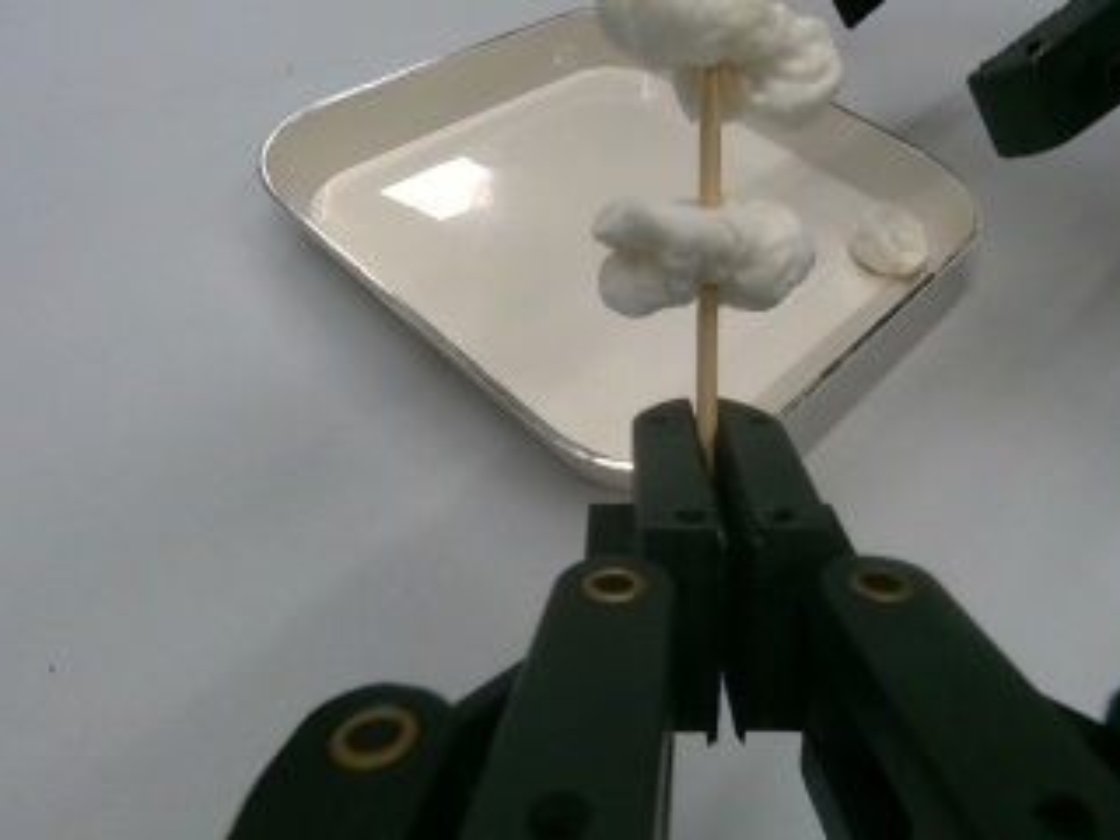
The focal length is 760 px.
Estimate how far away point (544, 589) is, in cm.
14.5
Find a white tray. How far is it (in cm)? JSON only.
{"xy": [446, 173], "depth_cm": 21.9}
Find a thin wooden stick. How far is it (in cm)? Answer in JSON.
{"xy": [705, 428], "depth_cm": 9.8}
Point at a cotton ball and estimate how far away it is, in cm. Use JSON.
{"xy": [890, 236], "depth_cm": 20.6}
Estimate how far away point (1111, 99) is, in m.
0.150
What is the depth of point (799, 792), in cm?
12.8
